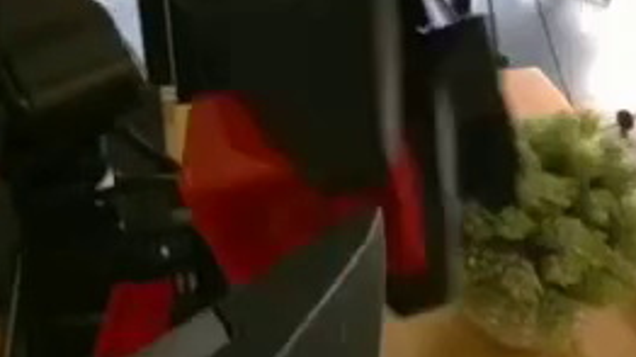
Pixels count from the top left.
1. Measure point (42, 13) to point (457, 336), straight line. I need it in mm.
298 millimeters
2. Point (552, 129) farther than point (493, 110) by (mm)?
242 millimeters
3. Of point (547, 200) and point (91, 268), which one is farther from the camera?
point (91, 268)
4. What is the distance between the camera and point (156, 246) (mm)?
510 millimeters
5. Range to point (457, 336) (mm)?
487 millimeters
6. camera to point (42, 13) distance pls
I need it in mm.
450 millimeters
